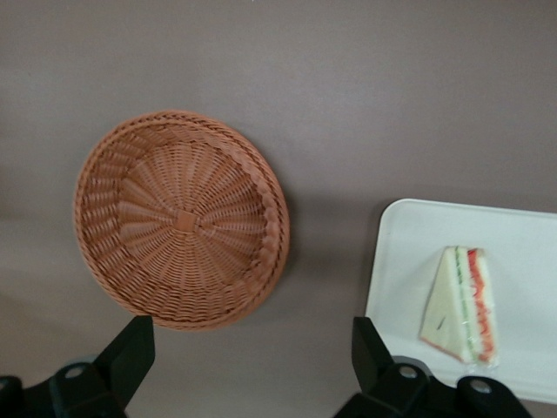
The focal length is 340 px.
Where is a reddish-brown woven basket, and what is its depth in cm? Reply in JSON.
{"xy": [183, 225], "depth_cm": 47.9}
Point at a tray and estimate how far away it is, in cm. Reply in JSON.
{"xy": [517, 239], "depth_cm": 44.0}
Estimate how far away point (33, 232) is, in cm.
52.6
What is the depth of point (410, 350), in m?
0.49
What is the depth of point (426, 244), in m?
0.46
